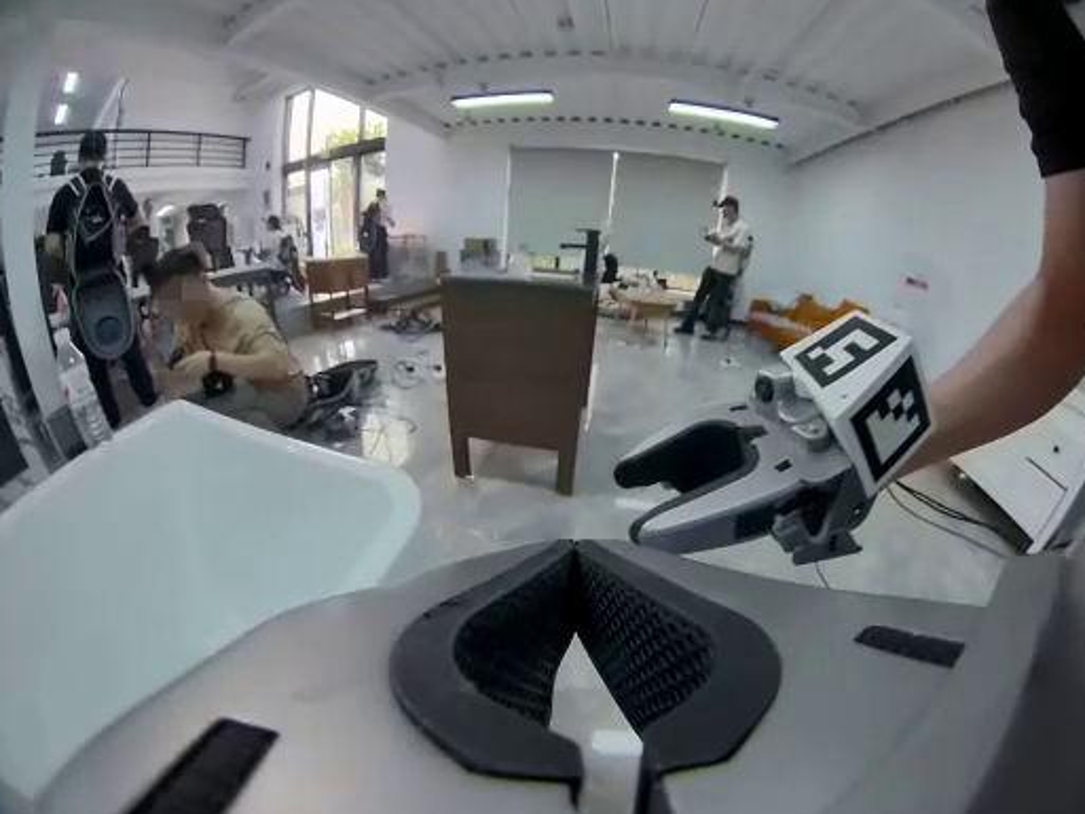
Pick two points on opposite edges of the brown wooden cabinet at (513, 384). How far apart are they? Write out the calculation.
Real size ≈ 48.9 cm
Endpoints: (448, 382), (591, 387)
Size in pixels = sqrt((591 - 448)^2 + (387 - 382)^2) = 143 px
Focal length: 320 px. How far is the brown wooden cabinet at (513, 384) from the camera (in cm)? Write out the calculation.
Distance = focal length * real size / size in pixels = 320 * 48.9 / 143 = 109.4 cm
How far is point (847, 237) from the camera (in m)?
3.014
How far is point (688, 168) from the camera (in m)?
4.322
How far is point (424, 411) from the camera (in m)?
1.663
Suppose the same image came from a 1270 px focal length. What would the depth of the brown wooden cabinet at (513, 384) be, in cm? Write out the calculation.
Distance = focal length * real size / size in pixels = 1270 * 48.9 / 143 = 434.3 cm
